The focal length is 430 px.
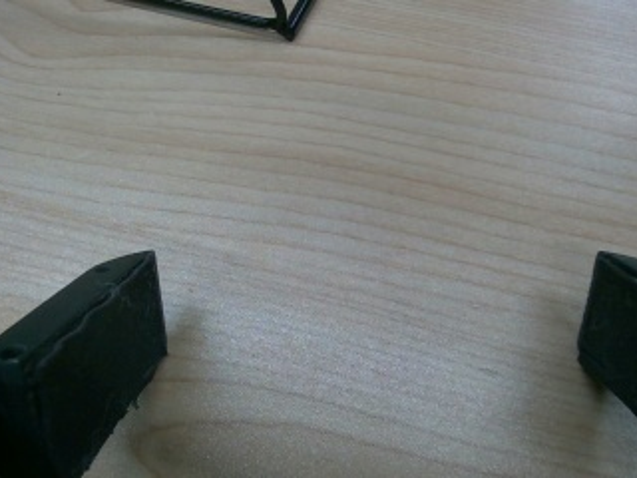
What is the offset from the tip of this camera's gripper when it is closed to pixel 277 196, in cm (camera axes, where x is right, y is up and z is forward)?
(-2.3, 1.8, 0.3)

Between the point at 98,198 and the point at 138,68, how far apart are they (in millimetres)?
48

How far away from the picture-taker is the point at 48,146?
0.12 meters

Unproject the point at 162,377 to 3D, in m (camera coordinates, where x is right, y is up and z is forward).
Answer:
(-0.034, -0.030, 0.095)

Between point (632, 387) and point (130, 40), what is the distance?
164 millimetres

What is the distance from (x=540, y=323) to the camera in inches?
3.84

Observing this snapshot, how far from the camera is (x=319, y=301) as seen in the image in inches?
4.01

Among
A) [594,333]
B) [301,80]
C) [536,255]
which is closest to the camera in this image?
[594,333]

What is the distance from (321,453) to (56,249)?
0.08m

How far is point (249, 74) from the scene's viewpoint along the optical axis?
0.444 ft

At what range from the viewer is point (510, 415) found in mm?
89

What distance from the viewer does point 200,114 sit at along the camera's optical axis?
5.07 inches

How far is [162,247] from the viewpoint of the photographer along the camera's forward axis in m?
0.11

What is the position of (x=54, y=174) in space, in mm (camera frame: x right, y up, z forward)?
(-72, 18, 120)

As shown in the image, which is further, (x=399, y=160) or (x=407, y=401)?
(x=399, y=160)

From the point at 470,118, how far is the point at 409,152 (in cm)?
2.3

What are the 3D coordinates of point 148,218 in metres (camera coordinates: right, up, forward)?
(-0.044, 0.005, 0.113)

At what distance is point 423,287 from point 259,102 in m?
0.07

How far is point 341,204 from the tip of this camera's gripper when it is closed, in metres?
0.02

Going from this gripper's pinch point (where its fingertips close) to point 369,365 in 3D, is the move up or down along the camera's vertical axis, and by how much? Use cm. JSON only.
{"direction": "down", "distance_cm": 2.1}

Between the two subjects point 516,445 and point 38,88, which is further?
point 38,88

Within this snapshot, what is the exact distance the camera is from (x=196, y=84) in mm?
134

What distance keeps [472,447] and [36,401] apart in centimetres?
7.7

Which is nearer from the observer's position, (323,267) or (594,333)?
(594,333)

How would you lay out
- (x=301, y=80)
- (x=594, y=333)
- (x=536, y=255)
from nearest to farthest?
(x=594, y=333)
(x=536, y=255)
(x=301, y=80)

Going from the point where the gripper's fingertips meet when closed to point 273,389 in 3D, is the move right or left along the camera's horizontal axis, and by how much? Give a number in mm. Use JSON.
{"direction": "left", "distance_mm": 22}

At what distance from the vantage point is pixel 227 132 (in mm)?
125
